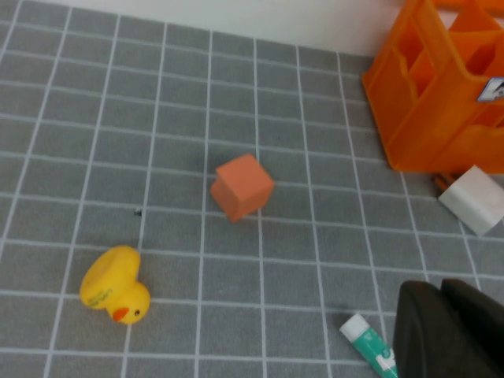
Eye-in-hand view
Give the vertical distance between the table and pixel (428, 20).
Its height is 122 millimeters.
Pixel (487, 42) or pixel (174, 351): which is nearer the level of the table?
It's pixel (174, 351).
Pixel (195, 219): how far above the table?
It's 0 millimeters up.
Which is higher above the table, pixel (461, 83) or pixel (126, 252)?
It's pixel (461, 83).
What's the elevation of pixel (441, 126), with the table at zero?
It's 74 millimeters up.
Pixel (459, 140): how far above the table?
It's 59 millimeters up.
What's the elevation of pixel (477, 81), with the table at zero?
Its height is 132 millimeters.
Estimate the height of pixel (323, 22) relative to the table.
It's 34 millimeters up.
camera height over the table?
The camera is at 348 millimeters.
